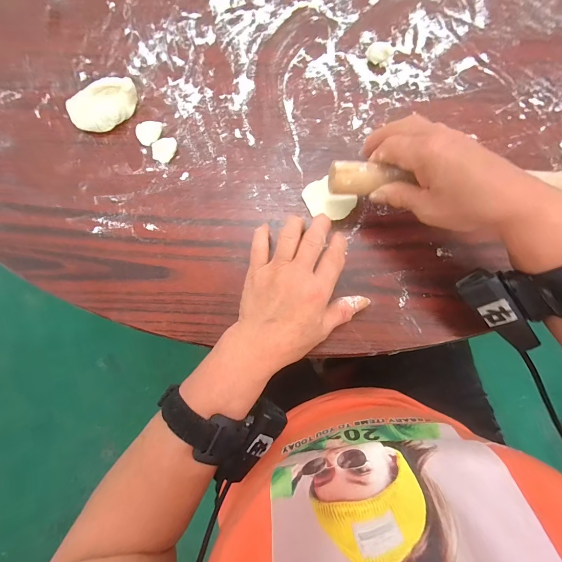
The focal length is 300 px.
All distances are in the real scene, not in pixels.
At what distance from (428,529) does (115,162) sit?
400 mm

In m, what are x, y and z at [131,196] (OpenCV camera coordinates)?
(-0.156, -0.089, 0.311)

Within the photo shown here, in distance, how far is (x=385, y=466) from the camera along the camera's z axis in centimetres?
19.6

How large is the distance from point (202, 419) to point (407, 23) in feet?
1.525

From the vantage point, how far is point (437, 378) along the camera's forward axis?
0.411 metres

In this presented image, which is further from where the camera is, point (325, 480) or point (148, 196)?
point (148, 196)

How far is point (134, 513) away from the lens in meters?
0.205

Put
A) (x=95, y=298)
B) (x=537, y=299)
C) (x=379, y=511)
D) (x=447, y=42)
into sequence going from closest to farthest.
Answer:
(x=379, y=511)
(x=537, y=299)
(x=95, y=298)
(x=447, y=42)

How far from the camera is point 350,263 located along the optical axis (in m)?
0.291

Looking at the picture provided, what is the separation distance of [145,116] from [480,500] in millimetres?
428

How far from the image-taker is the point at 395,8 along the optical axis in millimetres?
346

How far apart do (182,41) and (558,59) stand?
423 mm

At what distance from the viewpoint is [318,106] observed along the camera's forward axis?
32.4cm

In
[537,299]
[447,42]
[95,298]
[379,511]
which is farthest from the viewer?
[447,42]

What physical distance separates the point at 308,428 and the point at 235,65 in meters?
0.422

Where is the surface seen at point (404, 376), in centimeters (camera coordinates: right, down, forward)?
(18.5, 14.3, 44.5)

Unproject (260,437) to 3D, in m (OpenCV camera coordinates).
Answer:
(-0.018, 0.138, 0.263)

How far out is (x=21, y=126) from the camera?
0.329m

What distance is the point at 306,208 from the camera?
11.85 inches

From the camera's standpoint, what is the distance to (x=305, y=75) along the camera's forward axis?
13.04 inches

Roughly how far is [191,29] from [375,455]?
0.469 m

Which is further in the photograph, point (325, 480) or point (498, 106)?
point (498, 106)

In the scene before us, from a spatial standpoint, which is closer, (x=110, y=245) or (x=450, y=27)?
(x=110, y=245)
